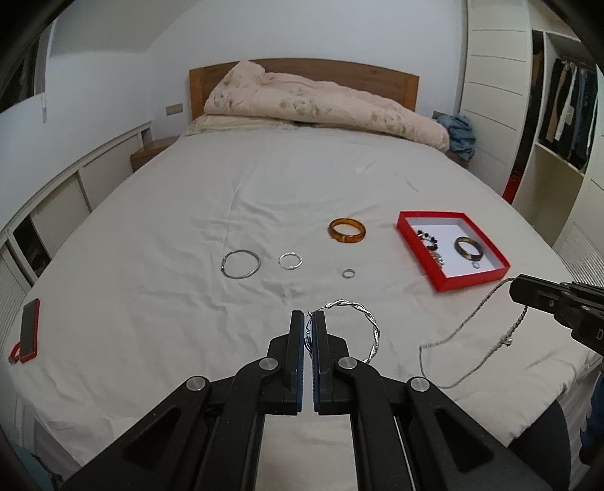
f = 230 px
distance from camera to the rolled duvet at 321,103:
118.6 centimeters
nearest pick (the spot at pixel 275,331, the spot at pixel 395,146):
the spot at pixel 275,331
farther of the spot at pixel 234,332 and the spot at pixel 303,289:
the spot at pixel 303,289
viewer distance to the spot at pixel 146,311:
29.7 centimeters
range the spot at pixel 146,311 to the rolled duvet at 321,103:
139.0 centimeters
lens-to-spot at pixel 137,116 distance:
125.7 centimeters
camera-to-spot at pixel 268,387 distance:
7.1 centimeters
